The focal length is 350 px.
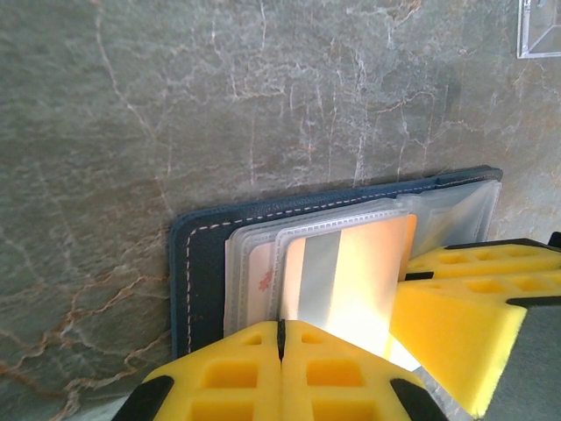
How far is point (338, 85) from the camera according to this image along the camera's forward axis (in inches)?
3.40

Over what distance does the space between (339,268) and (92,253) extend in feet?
0.21

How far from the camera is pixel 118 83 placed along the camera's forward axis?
57 millimetres

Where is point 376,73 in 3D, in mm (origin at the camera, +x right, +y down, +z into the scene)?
(27, -37, 93)

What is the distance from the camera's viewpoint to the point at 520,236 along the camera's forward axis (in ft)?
0.76

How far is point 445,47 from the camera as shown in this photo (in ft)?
0.35

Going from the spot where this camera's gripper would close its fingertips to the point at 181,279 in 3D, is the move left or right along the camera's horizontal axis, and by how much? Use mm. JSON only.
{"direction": "left", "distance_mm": 22}

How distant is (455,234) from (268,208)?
100 mm

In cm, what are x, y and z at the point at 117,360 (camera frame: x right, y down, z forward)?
(-3.6, 3.4, 7.8)

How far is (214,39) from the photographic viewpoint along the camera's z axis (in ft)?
0.21

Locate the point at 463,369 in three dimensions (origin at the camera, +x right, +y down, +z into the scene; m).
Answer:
(0.054, 0.045, 0.098)

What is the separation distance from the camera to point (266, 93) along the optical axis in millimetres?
75

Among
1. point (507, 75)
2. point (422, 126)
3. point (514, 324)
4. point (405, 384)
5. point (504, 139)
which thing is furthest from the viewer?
point (504, 139)

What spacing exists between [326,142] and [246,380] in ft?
0.20

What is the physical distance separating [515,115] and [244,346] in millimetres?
158

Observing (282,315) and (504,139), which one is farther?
(504,139)

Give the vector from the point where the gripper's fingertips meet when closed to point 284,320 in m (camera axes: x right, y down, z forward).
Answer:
(0.001, -0.006, -0.003)

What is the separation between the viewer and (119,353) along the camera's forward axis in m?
0.08

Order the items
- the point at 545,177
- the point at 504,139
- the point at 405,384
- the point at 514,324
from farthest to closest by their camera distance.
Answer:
1. the point at 545,177
2. the point at 504,139
3. the point at 514,324
4. the point at 405,384

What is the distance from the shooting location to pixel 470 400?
96 millimetres

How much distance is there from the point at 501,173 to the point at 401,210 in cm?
9.6

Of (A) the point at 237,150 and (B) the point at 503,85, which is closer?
(A) the point at 237,150

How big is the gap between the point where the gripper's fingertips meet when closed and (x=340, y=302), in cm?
2.2

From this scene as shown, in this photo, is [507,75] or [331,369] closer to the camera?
[331,369]

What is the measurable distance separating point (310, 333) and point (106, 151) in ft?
0.19

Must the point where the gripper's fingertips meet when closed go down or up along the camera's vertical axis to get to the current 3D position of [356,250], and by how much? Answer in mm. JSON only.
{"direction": "up", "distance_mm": 23}

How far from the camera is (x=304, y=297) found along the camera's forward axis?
0.309 feet
